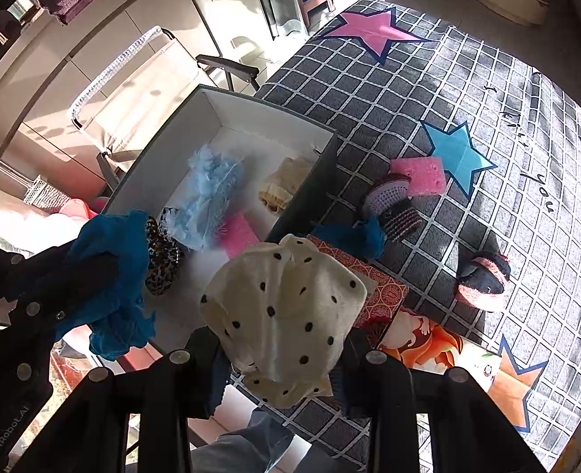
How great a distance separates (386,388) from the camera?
6.5 centimetres

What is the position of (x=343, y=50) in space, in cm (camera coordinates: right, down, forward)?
(10.3, -34.6, 42.6)

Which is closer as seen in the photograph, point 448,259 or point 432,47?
point 448,259

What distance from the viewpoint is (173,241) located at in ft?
1.09

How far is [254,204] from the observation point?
359mm

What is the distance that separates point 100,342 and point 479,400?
0.551ft

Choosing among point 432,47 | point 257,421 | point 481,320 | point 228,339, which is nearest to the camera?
point 228,339

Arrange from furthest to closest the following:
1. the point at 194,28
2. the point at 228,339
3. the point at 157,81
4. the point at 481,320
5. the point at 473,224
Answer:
the point at 194,28 > the point at 157,81 > the point at 473,224 > the point at 481,320 > the point at 228,339

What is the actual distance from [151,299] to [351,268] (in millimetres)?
286

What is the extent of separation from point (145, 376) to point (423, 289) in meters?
0.31

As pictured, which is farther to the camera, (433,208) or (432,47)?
(432,47)

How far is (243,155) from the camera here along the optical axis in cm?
38.7

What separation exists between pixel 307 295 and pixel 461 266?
0.970ft

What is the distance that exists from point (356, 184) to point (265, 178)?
0.398 feet

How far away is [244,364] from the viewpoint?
0.09m

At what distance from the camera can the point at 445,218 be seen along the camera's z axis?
0.32 metres

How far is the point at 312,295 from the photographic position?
89 mm

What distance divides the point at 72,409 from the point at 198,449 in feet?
1.36

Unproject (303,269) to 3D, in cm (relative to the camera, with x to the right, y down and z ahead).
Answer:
(0.5, 1.2, 9.6)

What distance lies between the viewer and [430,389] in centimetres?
6.7

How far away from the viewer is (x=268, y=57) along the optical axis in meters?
1.26

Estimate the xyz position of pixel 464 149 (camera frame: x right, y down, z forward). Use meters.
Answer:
(0.260, -0.127, 0.339)

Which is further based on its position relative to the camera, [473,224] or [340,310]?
[473,224]
